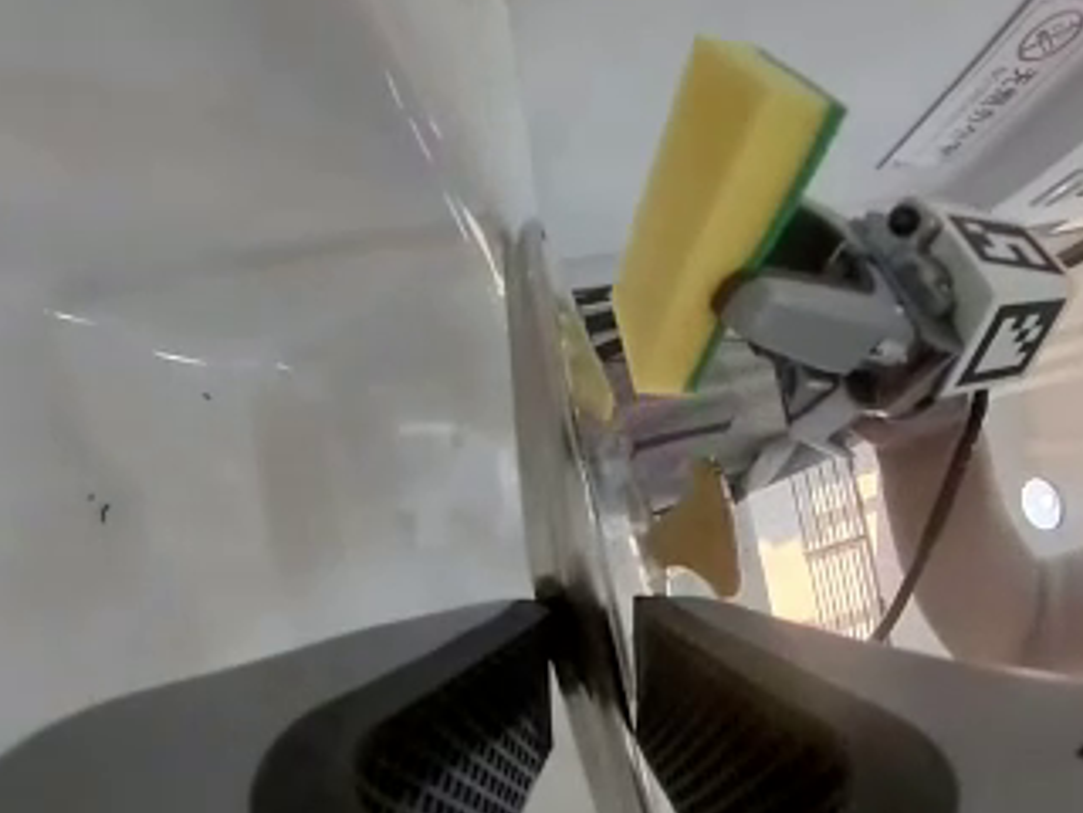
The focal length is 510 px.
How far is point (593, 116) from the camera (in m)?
0.303
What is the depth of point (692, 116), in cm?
16.8
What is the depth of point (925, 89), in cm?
33.2
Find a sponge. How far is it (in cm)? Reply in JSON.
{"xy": [746, 137], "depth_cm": 15.0}
